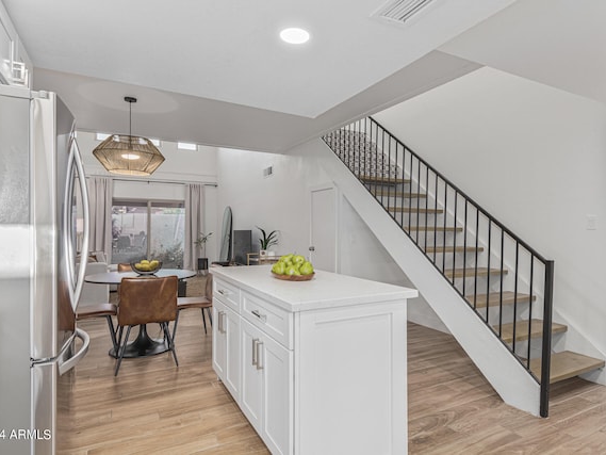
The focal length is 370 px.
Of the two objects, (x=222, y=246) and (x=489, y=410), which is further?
(x=222, y=246)

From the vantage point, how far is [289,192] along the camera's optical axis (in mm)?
6675

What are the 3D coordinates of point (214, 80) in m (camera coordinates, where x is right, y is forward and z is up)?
(-0.59, 2.56, 0.99)

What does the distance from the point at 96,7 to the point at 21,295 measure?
130 cm

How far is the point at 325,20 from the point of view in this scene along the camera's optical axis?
5.92 feet

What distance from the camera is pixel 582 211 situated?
10.3ft

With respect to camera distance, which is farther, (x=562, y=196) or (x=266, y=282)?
(x=562, y=196)

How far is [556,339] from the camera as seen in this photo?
328cm

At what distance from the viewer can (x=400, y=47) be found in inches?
81.2

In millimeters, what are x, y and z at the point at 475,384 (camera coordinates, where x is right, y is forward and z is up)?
(1401, 2986, -1270)

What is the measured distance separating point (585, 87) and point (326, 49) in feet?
6.24

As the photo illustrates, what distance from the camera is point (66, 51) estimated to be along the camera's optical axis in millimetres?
2195

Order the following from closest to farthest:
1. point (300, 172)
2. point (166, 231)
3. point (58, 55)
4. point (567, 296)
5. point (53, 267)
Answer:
point (53, 267)
point (58, 55)
point (567, 296)
point (300, 172)
point (166, 231)

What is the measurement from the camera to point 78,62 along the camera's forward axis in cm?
234

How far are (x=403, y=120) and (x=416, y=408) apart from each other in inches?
151

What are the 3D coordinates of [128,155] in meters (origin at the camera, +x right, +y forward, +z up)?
(-2.13, 4.67, 0.88)

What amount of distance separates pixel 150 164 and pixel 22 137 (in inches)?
141

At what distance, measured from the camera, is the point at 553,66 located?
7.45 feet

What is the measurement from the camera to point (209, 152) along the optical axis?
10.6 meters

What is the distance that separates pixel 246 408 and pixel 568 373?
2.37 meters

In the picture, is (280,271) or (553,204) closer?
(280,271)

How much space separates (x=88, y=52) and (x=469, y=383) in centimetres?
354

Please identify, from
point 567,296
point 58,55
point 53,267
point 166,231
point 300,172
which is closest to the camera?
point 53,267
